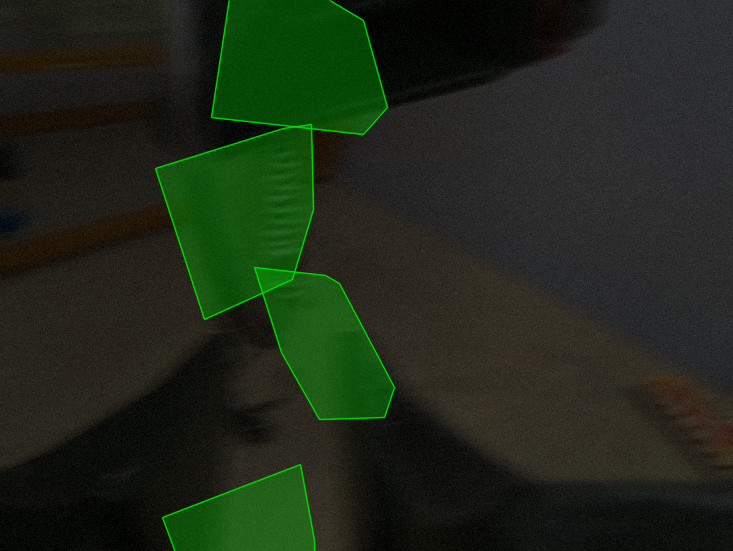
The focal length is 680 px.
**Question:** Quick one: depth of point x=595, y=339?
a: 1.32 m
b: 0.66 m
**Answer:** b: 0.66 m

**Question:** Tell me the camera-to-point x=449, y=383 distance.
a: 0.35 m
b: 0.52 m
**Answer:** b: 0.52 m

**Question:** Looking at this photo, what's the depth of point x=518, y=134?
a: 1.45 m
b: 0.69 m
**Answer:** b: 0.69 m

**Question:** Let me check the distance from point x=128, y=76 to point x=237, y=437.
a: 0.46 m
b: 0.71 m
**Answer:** a: 0.46 m

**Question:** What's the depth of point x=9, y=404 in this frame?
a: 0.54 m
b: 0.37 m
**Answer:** b: 0.37 m

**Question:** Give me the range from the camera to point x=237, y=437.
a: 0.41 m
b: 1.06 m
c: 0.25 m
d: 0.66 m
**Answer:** a: 0.41 m

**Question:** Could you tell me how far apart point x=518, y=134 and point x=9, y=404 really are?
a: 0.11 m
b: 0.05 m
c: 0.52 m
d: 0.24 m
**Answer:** c: 0.52 m

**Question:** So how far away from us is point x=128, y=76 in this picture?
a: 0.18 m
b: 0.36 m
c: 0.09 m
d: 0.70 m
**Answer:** d: 0.70 m

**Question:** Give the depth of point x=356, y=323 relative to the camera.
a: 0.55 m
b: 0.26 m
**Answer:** a: 0.55 m

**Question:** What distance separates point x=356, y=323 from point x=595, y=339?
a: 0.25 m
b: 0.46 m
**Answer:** a: 0.25 m

